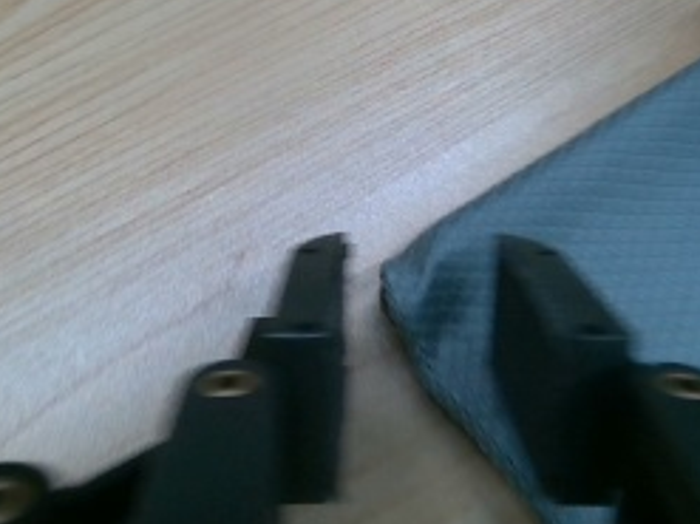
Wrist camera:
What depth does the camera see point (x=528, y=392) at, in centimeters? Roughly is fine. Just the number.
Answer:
8
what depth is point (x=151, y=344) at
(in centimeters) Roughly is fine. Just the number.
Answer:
11
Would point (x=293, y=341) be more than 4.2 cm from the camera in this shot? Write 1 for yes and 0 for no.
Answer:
1
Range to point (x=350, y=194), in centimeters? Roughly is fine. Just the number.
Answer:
13
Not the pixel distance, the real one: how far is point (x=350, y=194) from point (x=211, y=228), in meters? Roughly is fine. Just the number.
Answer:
0.03
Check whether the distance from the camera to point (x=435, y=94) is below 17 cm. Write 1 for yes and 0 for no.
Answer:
1
